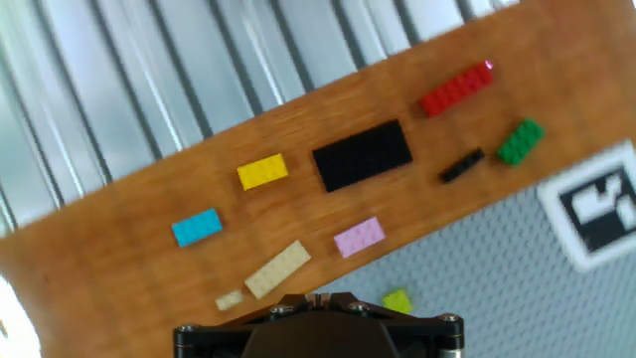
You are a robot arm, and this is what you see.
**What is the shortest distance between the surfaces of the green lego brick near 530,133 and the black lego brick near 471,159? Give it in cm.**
Around 0.9 cm

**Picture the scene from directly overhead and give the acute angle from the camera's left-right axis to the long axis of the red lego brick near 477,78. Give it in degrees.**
Around 31°

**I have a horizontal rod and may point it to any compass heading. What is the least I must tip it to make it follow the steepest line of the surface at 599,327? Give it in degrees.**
Around 2°

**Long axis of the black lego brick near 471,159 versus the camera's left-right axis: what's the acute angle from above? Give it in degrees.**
Around 35°

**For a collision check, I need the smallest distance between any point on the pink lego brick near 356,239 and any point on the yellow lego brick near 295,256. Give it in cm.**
Around 2.0 cm

